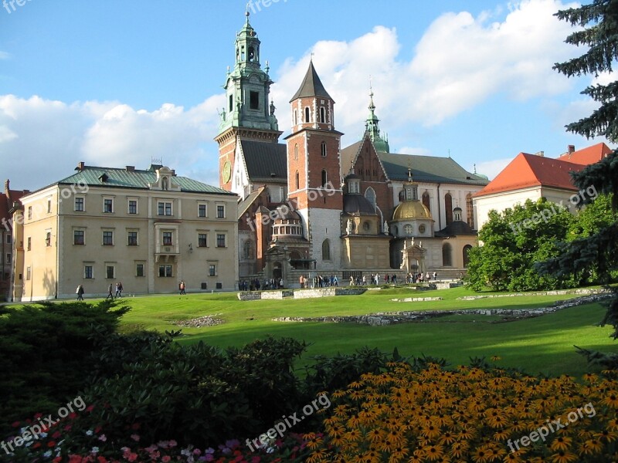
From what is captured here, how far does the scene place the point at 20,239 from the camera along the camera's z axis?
62.1 meters

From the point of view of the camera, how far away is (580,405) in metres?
6.81

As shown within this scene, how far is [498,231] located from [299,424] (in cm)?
3318

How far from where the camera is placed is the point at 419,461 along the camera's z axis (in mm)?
5957

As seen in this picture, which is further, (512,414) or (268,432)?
(268,432)

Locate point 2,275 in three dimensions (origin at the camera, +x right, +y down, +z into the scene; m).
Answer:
(-38.18, 5.54, 78.44)

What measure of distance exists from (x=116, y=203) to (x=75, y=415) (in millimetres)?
47485

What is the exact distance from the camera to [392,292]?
4228 centimetres

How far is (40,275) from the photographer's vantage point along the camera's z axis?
54.0 m

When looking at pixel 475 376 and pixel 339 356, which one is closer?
pixel 475 376

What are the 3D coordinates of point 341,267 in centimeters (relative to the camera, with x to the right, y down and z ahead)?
(385, 421, 7375)

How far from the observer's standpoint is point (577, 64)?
9734 mm

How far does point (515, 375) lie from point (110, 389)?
555 cm

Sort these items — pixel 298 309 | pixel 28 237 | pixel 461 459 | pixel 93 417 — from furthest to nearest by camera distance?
pixel 28 237
pixel 298 309
pixel 93 417
pixel 461 459

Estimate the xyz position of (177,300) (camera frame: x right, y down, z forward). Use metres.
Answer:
(-8.03, 4.22, 38.38)

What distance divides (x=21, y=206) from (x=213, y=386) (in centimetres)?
6435

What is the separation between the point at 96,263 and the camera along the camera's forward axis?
173 ft

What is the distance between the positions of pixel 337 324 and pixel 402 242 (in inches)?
2304

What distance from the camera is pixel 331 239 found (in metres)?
73.7

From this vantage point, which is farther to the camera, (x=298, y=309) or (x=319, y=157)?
(x=319, y=157)

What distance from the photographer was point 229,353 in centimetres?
955

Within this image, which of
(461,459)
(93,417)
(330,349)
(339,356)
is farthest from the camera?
(330,349)

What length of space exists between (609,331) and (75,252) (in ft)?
150
